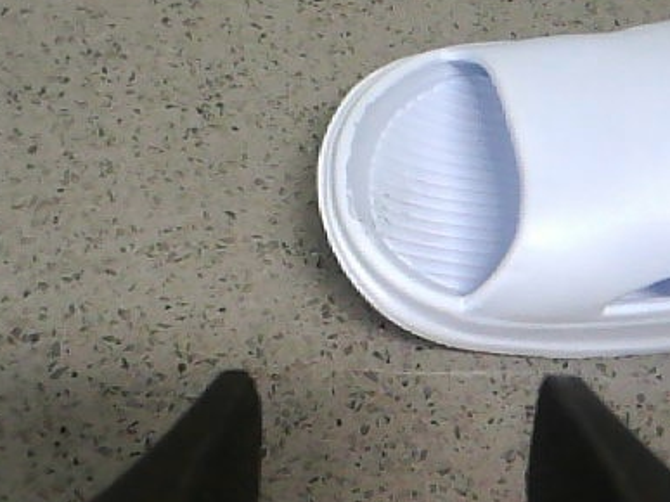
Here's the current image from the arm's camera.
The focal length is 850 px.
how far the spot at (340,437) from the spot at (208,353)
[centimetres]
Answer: Close to 4.0 cm.
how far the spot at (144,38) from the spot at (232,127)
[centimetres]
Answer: Close to 4.0 cm.
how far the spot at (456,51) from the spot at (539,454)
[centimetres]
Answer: Close to 15.9 cm.
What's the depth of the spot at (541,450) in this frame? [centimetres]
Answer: I'd estimate 11.1 cm.
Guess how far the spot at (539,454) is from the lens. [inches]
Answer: Around 4.4 in.
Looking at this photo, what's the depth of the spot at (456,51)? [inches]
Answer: 9.7 in or so.
